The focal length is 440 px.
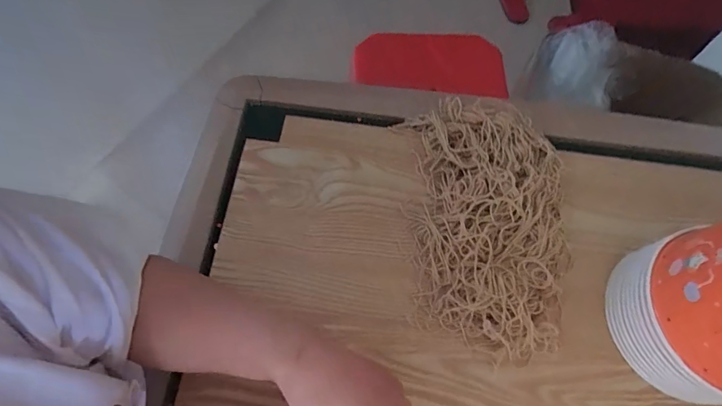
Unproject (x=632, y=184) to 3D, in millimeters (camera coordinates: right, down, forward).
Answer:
(334, -23, 537)

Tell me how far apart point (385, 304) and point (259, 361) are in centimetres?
20.6

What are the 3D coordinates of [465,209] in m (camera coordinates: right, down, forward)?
(0.114, 0.007, 0.480)

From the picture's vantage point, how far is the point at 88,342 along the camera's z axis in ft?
0.96

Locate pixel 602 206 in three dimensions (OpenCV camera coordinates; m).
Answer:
(0.291, 0.004, 0.525)

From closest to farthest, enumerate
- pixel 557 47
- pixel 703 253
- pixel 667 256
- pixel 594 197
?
pixel 703 253 < pixel 667 256 < pixel 594 197 < pixel 557 47

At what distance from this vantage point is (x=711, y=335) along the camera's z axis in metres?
0.35

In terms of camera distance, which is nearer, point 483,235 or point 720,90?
point 483,235

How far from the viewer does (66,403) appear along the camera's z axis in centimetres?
24.7

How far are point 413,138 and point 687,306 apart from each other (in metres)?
0.32

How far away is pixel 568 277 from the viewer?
488 millimetres

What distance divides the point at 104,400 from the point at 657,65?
3.536 feet

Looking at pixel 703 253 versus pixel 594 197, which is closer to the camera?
pixel 703 253

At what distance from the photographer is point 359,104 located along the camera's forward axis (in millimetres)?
593

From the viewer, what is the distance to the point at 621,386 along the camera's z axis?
450 mm

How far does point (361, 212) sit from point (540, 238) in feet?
0.66

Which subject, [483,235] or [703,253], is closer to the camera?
[703,253]

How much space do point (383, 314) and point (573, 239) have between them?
238mm

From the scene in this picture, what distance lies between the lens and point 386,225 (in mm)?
509

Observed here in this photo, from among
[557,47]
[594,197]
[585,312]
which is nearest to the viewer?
[585,312]

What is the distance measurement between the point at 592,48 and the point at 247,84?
2.359 ft

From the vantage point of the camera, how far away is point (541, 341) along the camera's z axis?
17.25 inches

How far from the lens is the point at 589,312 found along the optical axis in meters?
0.48
